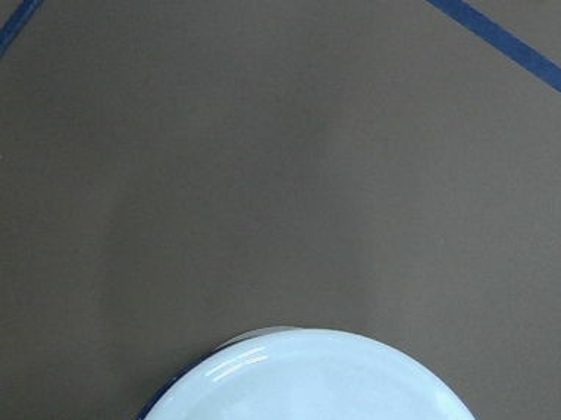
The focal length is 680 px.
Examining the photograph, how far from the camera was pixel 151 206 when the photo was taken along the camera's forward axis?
300 mm

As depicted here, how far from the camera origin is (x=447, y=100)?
1.011 feet

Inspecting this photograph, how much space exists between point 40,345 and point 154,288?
0.179ft

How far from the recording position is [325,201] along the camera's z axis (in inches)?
11.94

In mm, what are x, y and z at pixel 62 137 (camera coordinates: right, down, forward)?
(-96, -32, 301)

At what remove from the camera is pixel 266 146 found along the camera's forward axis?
0.304 m

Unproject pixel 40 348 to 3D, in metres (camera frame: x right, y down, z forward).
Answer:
(-0.103, 0.060, 0.294)

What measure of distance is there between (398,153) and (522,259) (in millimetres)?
72

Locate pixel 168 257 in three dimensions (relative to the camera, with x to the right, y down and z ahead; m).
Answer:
(-0.049, 0.021, 0.299)

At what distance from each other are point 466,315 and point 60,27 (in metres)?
0.222

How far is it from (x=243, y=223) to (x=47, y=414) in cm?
11.7

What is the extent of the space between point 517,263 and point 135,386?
17.6 centimetres

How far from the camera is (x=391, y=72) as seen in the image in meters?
0.308

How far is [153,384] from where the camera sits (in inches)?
11.61

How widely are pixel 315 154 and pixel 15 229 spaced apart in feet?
0.444

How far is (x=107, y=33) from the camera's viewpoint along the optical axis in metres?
0.305

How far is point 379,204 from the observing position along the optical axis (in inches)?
11.97

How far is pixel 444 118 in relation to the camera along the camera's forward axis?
1.009ft
